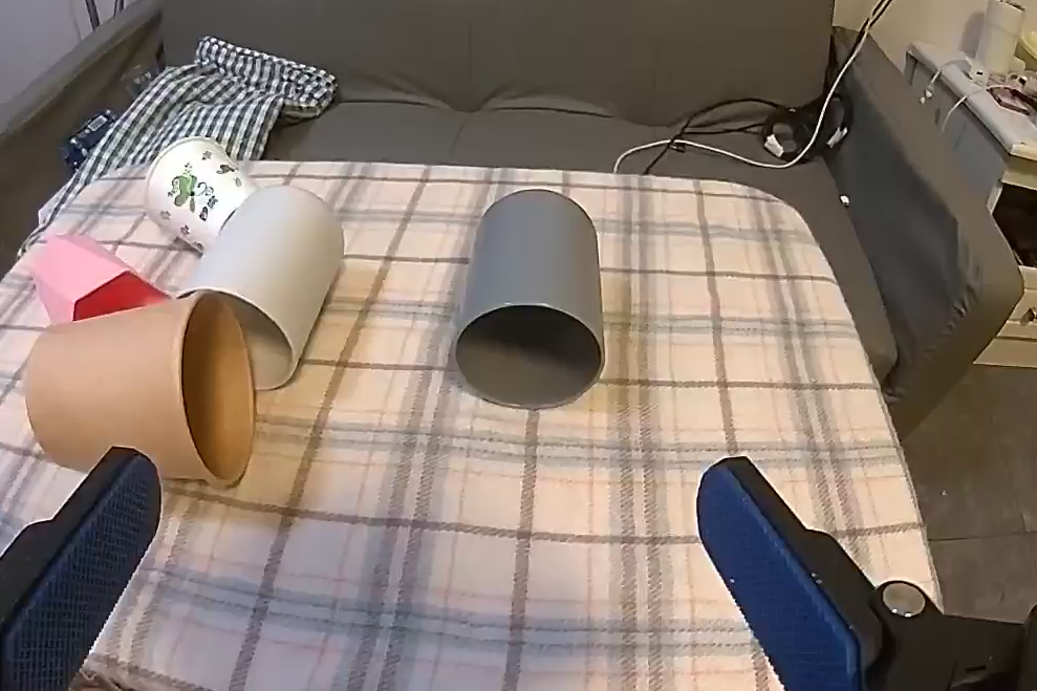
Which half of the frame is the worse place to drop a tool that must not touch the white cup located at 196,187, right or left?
left

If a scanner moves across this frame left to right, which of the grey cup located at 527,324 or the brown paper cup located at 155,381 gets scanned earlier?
the brown paper cup

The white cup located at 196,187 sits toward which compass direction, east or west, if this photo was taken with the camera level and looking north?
west

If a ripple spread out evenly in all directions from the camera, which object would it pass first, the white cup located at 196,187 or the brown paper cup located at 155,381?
the brown paper cup

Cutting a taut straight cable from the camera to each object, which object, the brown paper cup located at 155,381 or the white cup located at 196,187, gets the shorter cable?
the brown paper cup

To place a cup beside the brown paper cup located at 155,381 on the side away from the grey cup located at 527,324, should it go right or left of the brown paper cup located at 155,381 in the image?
left

